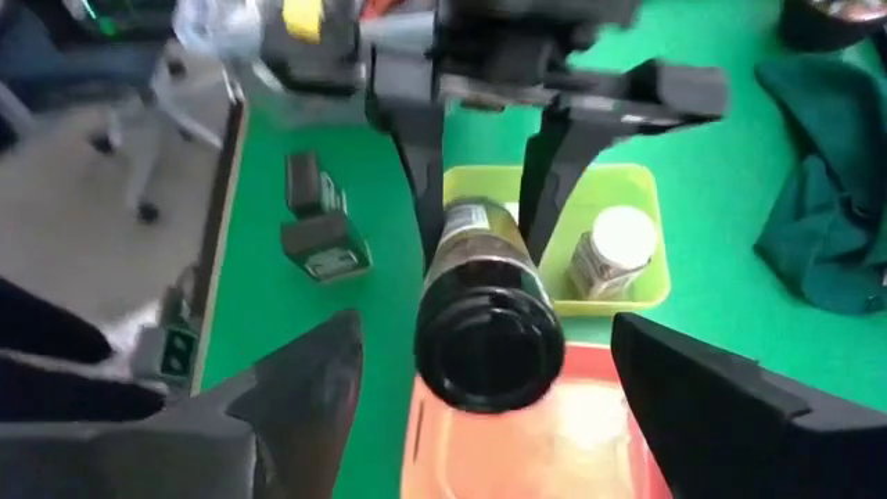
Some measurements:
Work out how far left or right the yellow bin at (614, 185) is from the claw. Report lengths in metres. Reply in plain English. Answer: It comes to 0.146 m to the right.
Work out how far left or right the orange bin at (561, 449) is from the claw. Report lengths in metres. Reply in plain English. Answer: It comes to 0.086 m to the right.
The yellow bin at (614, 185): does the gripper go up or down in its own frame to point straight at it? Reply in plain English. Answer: Move down.
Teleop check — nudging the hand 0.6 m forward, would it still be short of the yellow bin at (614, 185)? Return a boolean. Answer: false
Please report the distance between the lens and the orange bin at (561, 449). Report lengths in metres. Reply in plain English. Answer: Its depth is about 0.376 m.
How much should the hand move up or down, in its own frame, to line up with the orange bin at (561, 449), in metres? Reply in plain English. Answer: 0.232 m down relative to the gripper axis.
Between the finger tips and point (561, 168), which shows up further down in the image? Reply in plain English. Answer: The finger tips are further down in the image.
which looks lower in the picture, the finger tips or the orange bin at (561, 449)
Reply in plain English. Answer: In the picture, the orange bin at (561, 449) appears lower than the finger tips.
